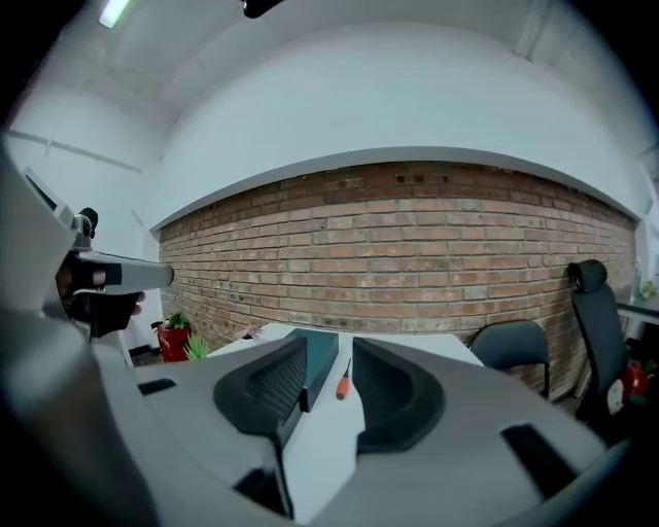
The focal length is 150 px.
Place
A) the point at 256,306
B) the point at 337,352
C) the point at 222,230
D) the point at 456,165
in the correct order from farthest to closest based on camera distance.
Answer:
the point at 222,230 → the point at 256,306 → the point at 456,165 → the point at 337,352

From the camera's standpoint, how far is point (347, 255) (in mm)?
607

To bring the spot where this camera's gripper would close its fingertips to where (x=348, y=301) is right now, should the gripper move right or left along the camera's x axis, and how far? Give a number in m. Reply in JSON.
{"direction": "right", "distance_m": 0.081}

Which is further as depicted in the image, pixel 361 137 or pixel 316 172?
pixel 316 172

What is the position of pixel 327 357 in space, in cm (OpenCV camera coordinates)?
(-0.4, 22.7, 33.4)

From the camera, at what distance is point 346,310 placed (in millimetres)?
601

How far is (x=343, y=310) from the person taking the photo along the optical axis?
605mm

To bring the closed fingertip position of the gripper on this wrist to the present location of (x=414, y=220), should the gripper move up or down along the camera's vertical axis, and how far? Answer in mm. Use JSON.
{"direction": "up", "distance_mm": 208}

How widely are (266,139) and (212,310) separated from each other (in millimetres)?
1030

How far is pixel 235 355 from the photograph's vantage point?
0.070 metres

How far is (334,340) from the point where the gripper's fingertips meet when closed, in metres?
0.343

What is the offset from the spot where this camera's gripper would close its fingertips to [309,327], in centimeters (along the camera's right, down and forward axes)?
(-8.2, 23.6, 53.9)

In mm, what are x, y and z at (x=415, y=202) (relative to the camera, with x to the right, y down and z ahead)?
(331, -230, 536)

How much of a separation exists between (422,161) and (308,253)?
626 mm

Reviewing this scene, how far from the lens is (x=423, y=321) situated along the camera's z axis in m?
0.514

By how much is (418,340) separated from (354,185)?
25.50 inches

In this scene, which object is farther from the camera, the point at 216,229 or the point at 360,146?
the point at 216,229

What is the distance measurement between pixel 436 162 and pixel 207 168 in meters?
1.205

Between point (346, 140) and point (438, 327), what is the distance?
2.536 ft

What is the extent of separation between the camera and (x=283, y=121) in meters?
0.556

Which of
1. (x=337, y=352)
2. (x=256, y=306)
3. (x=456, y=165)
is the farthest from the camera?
(x=256, y=306)

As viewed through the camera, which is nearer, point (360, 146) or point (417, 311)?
point (360, 146)

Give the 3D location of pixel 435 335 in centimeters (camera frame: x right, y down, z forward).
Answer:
(40.0, 27.9, 49.3)

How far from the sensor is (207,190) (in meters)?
0.691

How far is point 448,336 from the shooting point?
1.528ft

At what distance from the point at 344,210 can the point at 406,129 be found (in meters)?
0.387

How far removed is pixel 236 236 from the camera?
78.8 cm
